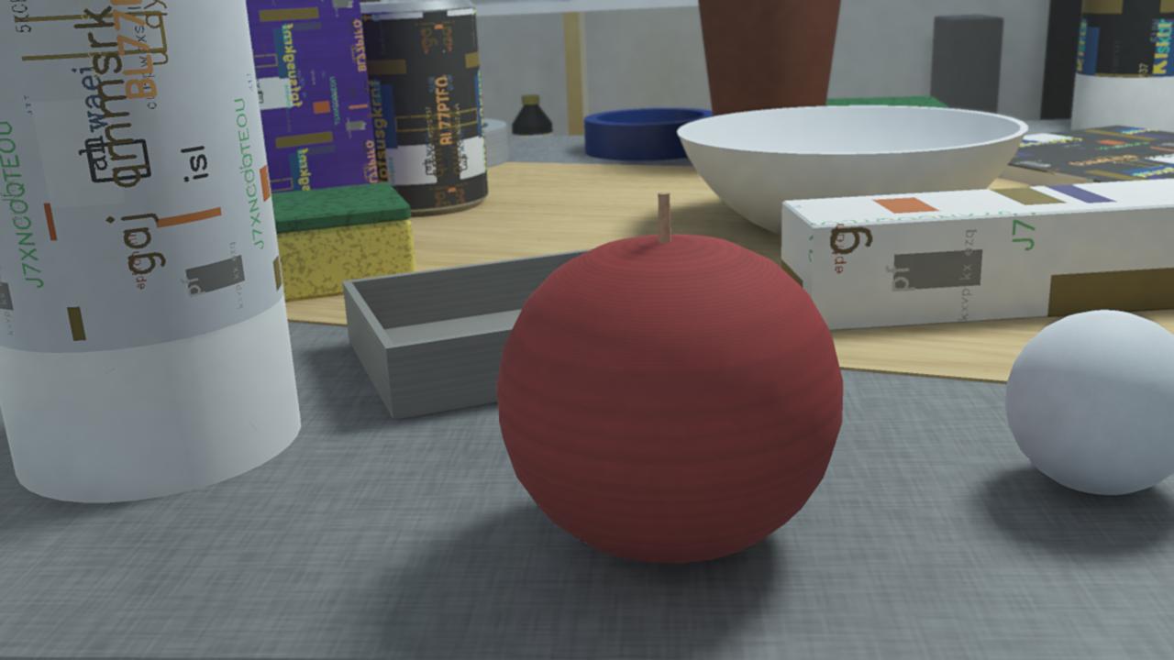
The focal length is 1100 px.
Input: What's the camera depth reading for pixel x=996, y=417 in centimetres?
Output: Maybe 30.3 cm.
Input: Does the bowl near x=851, y=173 appear closer to the camera than the can near x=426, y=103 in this picture?
Output: yes
Input: What distance is there between pixel x=89, y=126 and the ball near x=1096, y=402 in centimetres?
Output: Just about 23.1 cm.
Input: Which is the closer of the two, pixel x=746, y=448 or the ball near x=1096, y=402?
Output: Pixel x=746, y=448 is closer to the camera.
Input: What's the camera's distance to pixel x=89, y=126 in centimetres?
Output: It's 24.9 cm away.
Input: Depth ordering question: pixel x=682, y=276 in front of pixel x=160, y=394 relative to the camera?
Output: yes
Input: depth of pixel x=998, y=9
Report lengths in centimetres.
Output: The camera is 298.5 cm from pixel x=998, y=9.
